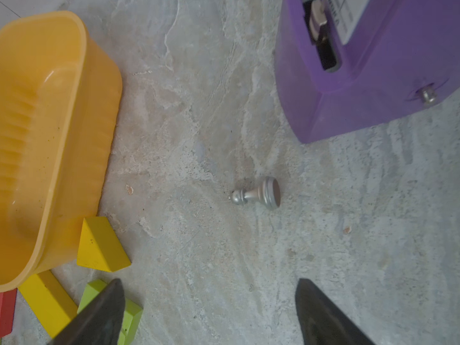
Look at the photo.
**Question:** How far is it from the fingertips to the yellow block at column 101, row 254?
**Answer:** 0.142 m.

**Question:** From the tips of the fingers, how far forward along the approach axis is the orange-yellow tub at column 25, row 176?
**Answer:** 0.183 m.

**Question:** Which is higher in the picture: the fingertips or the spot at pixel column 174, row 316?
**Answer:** The fingertips.

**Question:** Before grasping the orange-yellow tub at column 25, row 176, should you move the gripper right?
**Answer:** No.

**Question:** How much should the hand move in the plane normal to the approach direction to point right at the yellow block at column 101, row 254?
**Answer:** 0.100 m to the left, 0.066 m down.

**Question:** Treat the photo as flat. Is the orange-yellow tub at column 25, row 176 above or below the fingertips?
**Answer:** Above.

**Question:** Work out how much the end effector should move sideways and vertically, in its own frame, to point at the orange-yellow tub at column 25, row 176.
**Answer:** 0.248 m to the left, 0.051 m down.

